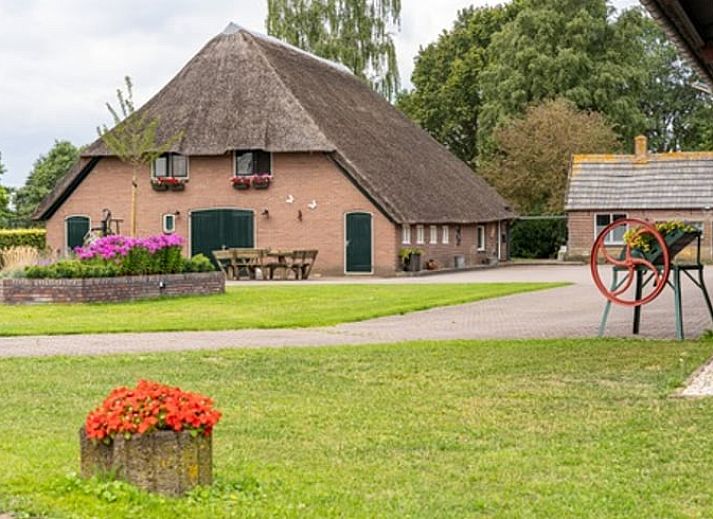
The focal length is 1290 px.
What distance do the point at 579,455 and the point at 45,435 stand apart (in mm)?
4068

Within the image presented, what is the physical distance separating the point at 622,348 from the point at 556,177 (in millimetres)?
49058

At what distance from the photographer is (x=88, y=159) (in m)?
50.1

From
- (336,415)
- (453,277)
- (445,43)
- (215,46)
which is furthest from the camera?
(445,43)

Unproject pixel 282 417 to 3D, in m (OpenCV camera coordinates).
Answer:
(-0.63, 1.34, 10.89)

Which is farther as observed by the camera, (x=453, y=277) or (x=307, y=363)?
(x=453, y=277)

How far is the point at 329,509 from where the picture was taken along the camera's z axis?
734 centimetres

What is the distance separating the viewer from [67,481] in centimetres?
773

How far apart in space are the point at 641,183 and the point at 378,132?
12735mm

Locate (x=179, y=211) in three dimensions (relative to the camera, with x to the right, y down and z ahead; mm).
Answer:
(-6743, -1829, 48969)

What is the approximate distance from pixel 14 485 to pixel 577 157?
173 ft

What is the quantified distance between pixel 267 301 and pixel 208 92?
22464 millimetres

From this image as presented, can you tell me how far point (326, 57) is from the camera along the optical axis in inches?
2650

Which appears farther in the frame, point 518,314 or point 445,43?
point 445,43

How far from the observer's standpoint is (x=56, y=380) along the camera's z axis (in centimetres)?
1357

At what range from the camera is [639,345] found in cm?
1733

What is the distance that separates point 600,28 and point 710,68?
56504 millimetres

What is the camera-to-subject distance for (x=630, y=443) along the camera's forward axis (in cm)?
946

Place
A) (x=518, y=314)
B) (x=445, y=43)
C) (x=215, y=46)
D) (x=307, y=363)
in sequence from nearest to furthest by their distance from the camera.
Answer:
(x=307, y=363) < (x=518, y=314) < (x=215, y=46) < (x=445, y=43)

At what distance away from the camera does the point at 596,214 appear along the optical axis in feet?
188

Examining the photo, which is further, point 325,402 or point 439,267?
point 439,267

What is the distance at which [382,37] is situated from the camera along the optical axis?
226 feet

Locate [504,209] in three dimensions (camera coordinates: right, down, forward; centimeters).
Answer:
(700, -236, 6078)
